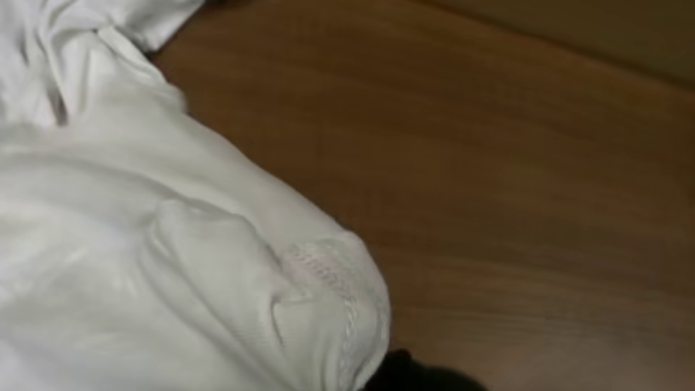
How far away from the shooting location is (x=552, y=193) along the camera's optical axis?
461mm

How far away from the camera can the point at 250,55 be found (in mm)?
409

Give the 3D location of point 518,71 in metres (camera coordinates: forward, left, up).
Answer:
(0.494, -0.155, 0.112)

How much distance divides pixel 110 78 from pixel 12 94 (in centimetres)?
6.0

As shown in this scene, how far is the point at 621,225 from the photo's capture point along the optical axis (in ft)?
1.560

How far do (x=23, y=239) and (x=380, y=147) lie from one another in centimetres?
25.1

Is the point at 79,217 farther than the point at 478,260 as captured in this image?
No

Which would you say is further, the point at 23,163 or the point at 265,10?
the point at 265,10

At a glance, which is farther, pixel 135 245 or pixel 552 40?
pixel 552 40

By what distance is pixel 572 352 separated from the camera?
0.415 metres

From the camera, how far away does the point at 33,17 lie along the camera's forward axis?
349 millimetres

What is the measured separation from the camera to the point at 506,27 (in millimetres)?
508

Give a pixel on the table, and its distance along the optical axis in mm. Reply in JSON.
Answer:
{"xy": [549, 174], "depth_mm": 467}

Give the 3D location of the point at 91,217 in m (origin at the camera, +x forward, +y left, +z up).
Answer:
(0.317, 0.155, -0.013)

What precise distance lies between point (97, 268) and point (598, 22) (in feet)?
1.523

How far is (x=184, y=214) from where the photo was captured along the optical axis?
13.01 inches

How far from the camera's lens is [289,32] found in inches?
16.83

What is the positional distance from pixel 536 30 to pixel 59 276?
17.78 inches
